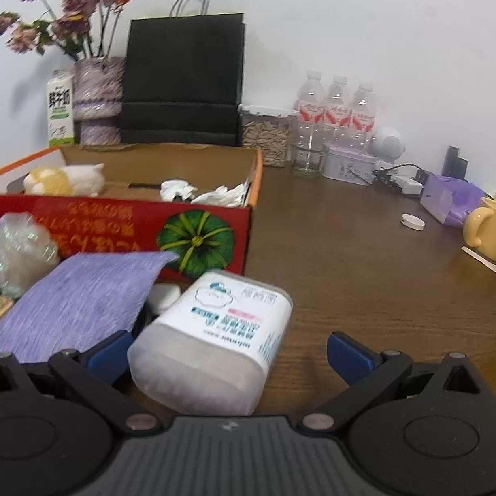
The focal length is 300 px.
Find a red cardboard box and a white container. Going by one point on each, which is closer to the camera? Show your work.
Red cardboard box: at (128, 217), depth ≈ 22.1 cm
White container: at (205, 358), depth ≈ 13.2 cm
Depths: 13.2 < 22.1
Closer: white container
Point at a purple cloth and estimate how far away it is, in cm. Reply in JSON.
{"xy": [94, 295], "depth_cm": 15.0}
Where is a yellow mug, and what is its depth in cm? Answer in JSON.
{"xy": [490, 239], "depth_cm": 34.3}
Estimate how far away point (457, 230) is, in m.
0.425
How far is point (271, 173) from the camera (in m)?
0.575
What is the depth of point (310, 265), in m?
0.293
